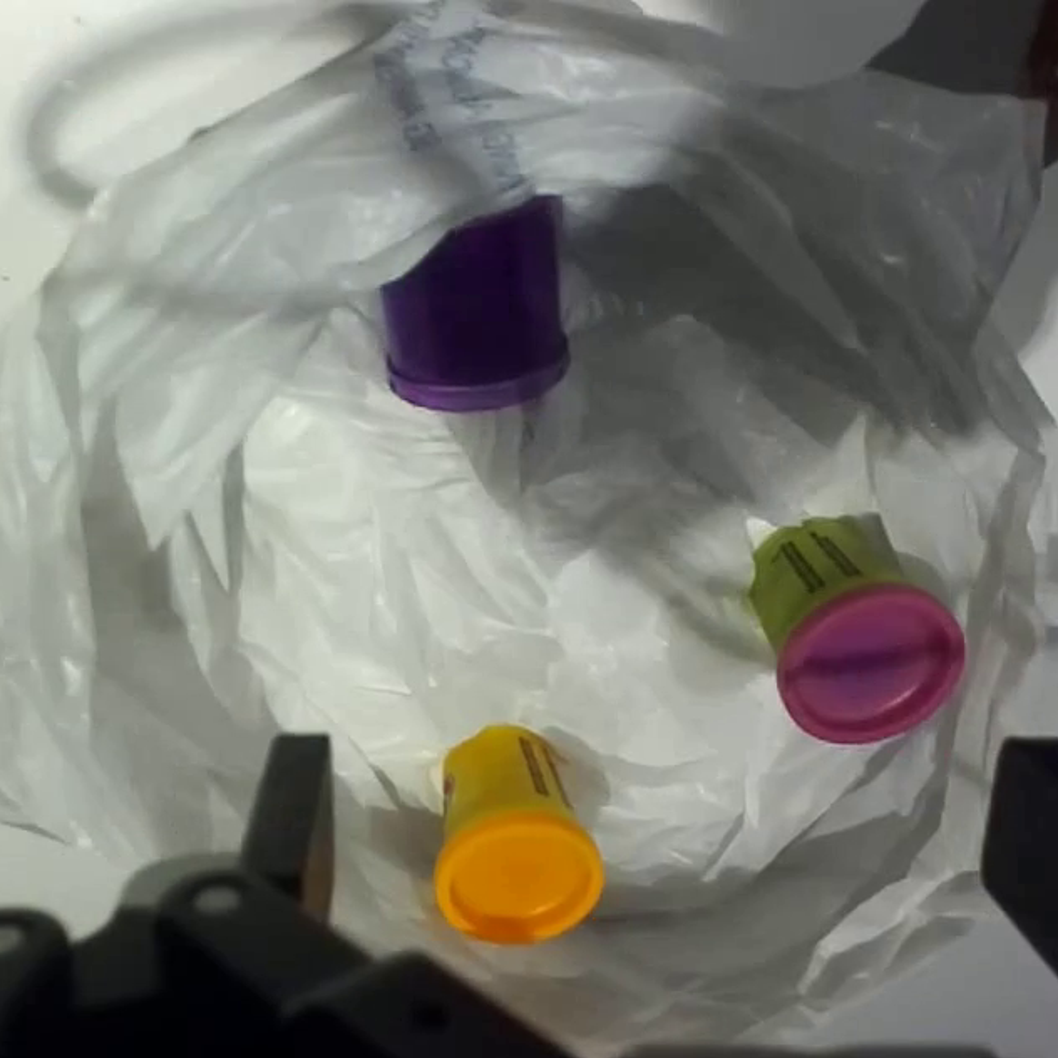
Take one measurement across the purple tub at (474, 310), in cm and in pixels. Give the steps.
Real size ≈ 4.3 cm
Opposite edges: (380, 309), (561, 301)
Size in pixels = √((561 − 380)² + (309 − 301)²) = 181 px
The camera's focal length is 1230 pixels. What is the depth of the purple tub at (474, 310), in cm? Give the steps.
Distance = focal length × real size / size in pixels = 1230 × 4.3 / 181 = 29.2 cm
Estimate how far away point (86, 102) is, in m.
0.289
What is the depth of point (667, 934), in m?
0.440
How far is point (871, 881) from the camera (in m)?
0.404
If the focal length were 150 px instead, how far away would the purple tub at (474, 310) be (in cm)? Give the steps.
Distance = focal length × real size / size in pixels = 150 × 4.3 / 181 = 3.6 cm
